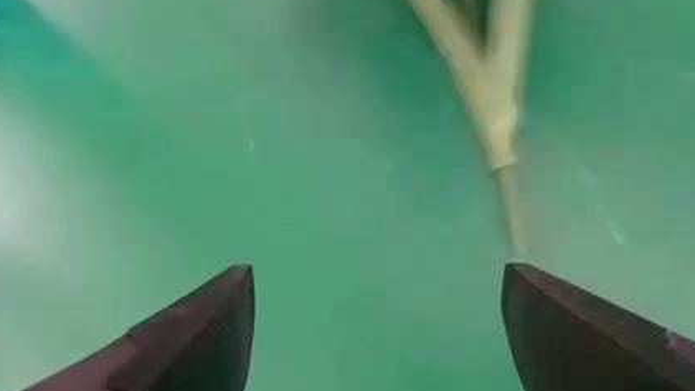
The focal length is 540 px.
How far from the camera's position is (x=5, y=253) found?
25.1cm

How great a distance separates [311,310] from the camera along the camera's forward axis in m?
0.19

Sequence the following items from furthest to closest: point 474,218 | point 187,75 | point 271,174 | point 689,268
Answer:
1. point 187,75
2. point 271,174
3. point 474,218
4. point 689,268

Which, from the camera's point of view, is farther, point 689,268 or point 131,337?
point 689,268

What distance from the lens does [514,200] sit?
18.1cm

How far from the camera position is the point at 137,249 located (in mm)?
226

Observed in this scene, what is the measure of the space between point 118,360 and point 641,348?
66 millimetres

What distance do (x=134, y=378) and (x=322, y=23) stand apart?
199 mm

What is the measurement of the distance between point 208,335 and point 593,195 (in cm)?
14.1

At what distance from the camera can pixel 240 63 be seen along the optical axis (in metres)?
0.24

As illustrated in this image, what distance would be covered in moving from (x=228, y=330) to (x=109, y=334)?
158 millimetres

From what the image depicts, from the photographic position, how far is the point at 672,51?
18.1 centimetres

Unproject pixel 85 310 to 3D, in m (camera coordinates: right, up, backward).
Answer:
(-0.112, -0.049, -0.224)

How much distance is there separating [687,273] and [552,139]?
0.06 meters

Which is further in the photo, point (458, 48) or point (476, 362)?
point (458, 48)

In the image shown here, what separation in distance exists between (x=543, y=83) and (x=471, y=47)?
0.03 m

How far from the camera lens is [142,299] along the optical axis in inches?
8.52

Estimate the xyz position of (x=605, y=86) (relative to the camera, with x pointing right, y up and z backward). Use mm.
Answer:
(87, 37, -184)

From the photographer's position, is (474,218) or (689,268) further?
(474,218)

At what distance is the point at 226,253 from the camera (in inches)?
8.29

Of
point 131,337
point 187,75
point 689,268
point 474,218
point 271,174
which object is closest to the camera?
point 131,337

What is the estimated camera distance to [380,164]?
20.2cm

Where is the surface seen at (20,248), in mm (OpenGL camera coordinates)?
(-155, -25, -249)
